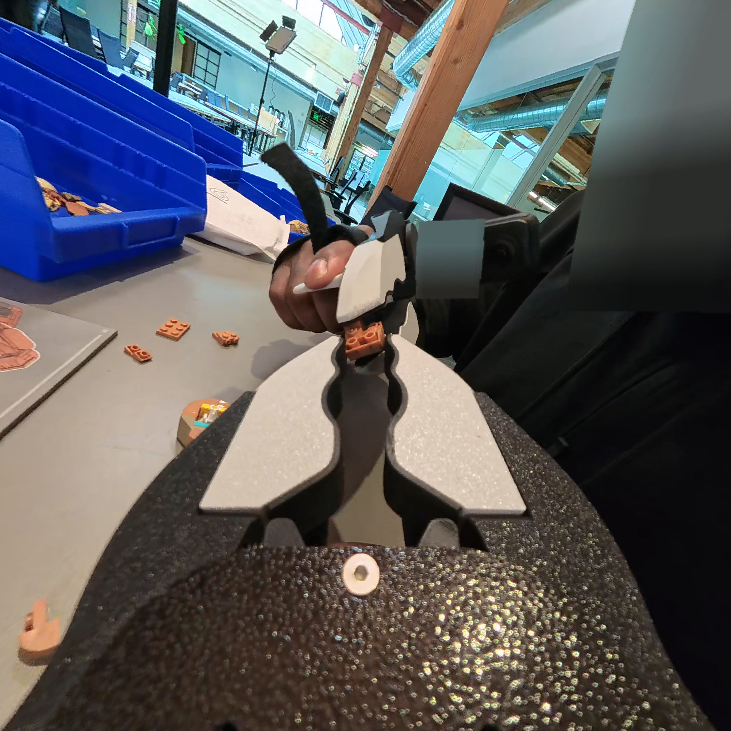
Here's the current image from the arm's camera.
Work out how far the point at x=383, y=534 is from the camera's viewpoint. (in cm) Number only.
19.2

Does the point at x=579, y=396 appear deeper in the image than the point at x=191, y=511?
yes

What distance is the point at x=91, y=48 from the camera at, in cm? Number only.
321.3

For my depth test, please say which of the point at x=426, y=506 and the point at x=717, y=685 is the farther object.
point at x=717, y=685

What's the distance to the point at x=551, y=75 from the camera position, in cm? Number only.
269.2

